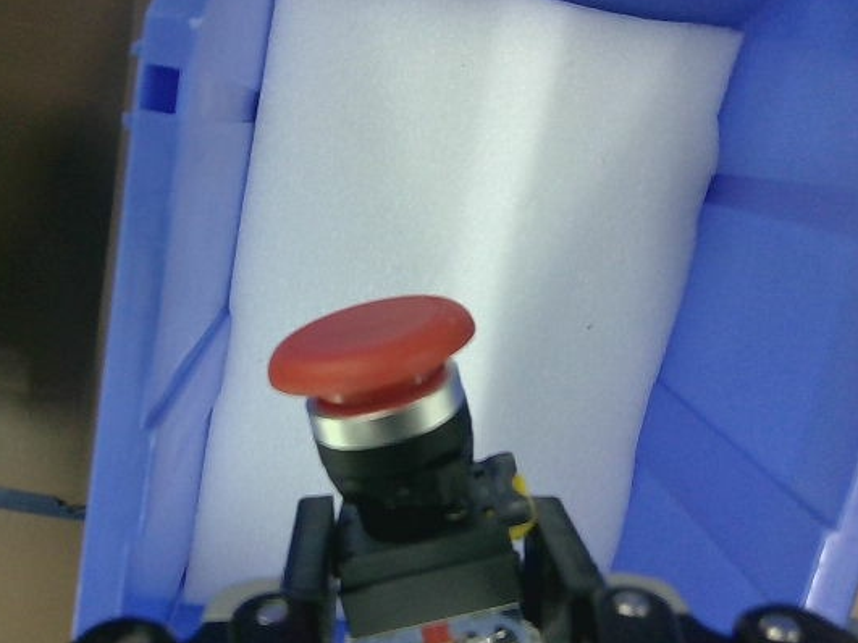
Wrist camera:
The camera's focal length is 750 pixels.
Which is the far one, the foam seen at (496,147) or the red button seen at (354,357)?
A) the red button
B) the foam
B
how big is the red button seen at (354,357) lengthwise
A) 0.039 meters
B) 0.027 meters
A
